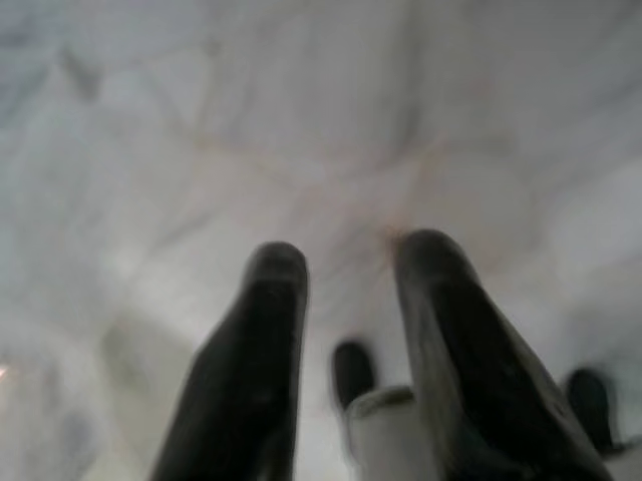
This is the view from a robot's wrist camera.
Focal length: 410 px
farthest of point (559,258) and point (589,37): point (589,37)
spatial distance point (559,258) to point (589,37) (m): 0.466
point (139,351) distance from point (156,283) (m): 0.119
